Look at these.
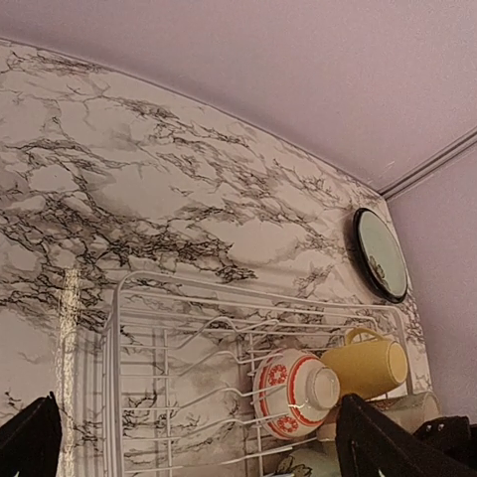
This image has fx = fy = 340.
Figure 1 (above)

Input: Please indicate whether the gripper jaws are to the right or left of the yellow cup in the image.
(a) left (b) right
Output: a
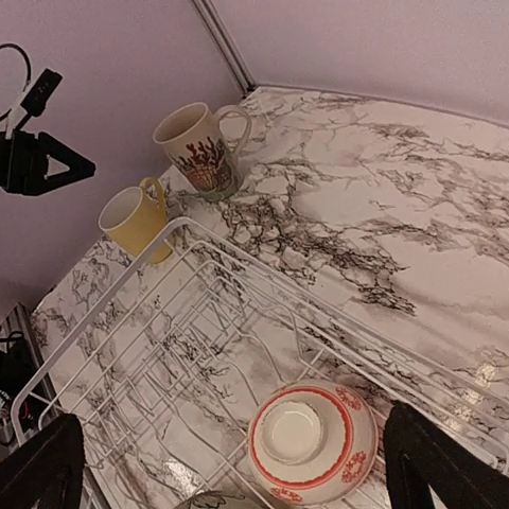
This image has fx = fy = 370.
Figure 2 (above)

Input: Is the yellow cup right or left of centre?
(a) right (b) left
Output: b
